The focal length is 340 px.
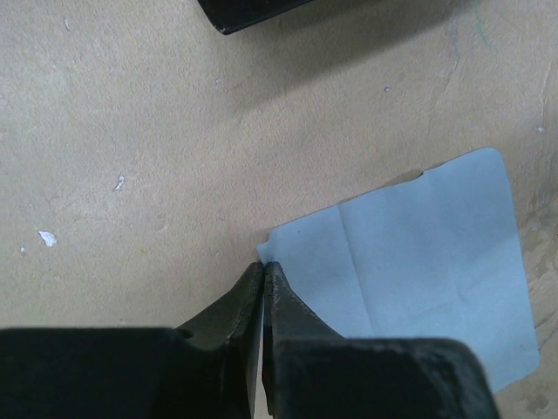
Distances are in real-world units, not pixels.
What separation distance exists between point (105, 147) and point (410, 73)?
0.423 feet

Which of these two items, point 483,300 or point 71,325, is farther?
point 483,300

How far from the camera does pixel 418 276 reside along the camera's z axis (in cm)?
16.6

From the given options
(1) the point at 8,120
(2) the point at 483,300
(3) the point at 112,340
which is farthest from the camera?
(2) the point at 483,300

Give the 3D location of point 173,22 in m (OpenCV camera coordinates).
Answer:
(-0.041, -0.071, 0.126)

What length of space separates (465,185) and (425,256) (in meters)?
0.038

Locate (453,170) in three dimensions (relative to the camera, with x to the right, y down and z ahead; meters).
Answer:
(0.079, -0.019, 0.157)

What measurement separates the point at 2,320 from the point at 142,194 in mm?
80

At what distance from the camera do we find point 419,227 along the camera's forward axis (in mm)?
160

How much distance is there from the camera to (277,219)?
0.149 m

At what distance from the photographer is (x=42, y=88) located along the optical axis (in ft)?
0.407

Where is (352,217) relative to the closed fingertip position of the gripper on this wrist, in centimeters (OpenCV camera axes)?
(4.0, -2.2, 0.6)

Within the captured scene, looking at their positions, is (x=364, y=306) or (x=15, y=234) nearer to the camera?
(x=15, y=234)

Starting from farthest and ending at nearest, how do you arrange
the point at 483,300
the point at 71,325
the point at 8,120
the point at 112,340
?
the point at 483,300
the point at 71,325
the point at 8,120
the point at 112,340

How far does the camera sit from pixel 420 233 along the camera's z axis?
0.529 ft

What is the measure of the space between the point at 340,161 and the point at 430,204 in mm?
49

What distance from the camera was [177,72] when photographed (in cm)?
13.0

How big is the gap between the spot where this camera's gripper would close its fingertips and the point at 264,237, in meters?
0.014

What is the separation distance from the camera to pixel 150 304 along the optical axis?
0.487ft

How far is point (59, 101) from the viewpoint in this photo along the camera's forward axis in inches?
4.96

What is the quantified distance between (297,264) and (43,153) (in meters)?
0.112

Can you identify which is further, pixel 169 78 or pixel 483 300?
pixel 483 300

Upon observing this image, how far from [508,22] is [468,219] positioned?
8.8cm

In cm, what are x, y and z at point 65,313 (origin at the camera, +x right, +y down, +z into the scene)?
(-9.3, 4.3, 14.4)

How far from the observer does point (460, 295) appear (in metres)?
0.172

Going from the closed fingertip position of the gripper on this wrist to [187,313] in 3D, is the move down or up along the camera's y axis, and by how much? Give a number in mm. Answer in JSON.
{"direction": "down", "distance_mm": 21}

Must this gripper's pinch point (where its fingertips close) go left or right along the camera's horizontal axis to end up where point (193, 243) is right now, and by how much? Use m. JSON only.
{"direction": "left", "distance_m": 0.031}
